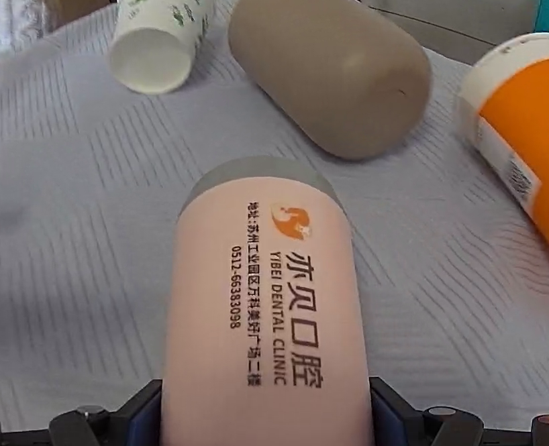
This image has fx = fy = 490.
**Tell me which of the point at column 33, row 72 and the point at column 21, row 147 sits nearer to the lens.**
The point at column 21, row 147.

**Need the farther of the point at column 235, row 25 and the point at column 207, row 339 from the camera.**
The point at column 235, row 25.

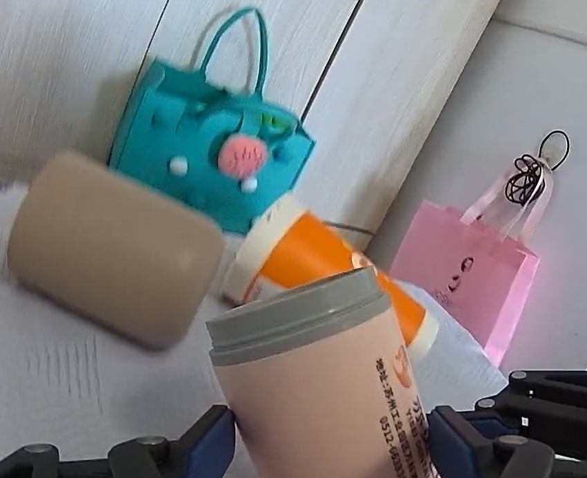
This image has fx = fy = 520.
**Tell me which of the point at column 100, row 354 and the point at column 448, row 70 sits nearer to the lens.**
The point at column 100, row 354.

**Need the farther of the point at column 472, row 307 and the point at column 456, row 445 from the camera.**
The point at column 472, row 307.

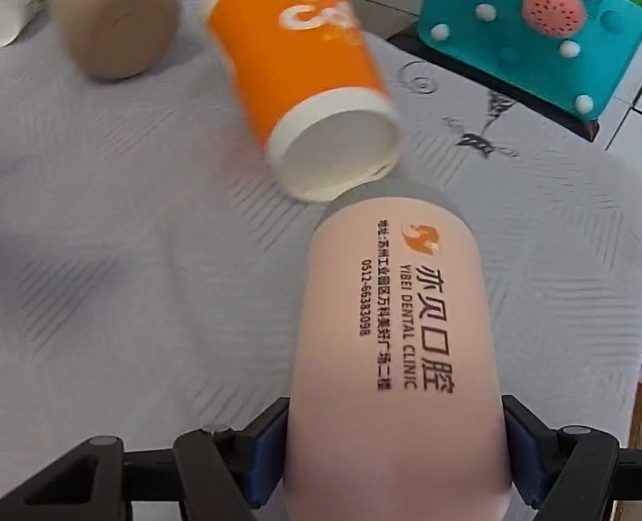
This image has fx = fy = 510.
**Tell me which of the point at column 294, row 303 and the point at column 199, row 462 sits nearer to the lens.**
The point at column 199, row 462.

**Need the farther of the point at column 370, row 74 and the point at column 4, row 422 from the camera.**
The point at column 370, row 74.

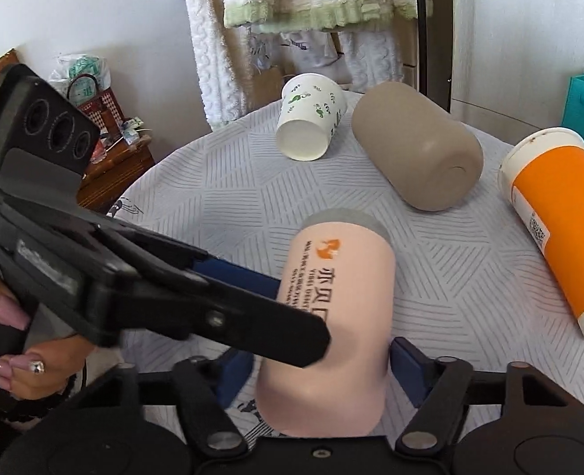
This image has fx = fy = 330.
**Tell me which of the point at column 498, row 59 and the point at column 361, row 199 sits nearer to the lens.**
The point at column 361, row 199.

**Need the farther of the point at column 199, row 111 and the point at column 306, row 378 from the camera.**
The point at column 199, row 111.

